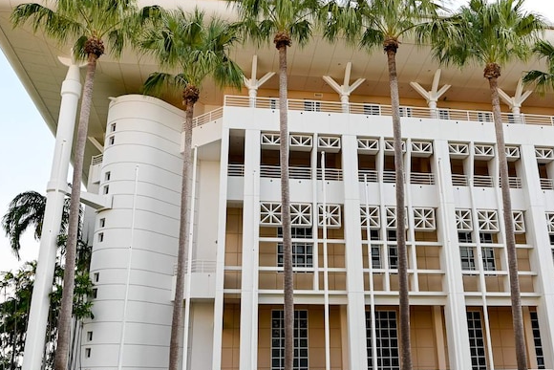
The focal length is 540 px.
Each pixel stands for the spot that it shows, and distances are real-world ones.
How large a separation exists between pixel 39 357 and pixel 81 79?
12.0 m

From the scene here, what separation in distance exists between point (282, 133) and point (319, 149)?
588cm

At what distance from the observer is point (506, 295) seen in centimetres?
2220

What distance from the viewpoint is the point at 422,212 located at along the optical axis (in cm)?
2330

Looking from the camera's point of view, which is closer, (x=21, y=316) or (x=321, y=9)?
(x=321, y=9)

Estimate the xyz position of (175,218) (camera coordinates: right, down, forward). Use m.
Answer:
(-4.60, 1.51, 24.71)

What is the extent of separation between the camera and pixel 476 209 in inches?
914

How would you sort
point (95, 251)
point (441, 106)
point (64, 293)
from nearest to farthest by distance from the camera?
point (64, 293)
point (95, 251)
point (441, 106)

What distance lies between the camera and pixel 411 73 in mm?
25903

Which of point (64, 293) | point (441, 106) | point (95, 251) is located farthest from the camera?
point (441, 106)

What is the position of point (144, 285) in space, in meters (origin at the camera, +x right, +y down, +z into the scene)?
(-5.50, 4.17, 22.78)

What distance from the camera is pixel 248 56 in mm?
24513

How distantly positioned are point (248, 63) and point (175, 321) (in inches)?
502

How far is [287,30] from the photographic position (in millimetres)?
18635

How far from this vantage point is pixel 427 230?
79.5ft

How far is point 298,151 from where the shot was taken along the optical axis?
25.3 metres

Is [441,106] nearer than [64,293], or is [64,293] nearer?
[64,293]

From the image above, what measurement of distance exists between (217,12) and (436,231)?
13420 mm

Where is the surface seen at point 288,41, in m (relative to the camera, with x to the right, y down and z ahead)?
(0.42, -4.95, 18.53)

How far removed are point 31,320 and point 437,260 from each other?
17120mm

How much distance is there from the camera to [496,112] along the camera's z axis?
19.4 metres

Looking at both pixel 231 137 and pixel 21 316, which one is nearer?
pixel 231 137

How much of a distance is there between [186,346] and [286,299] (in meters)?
6.11
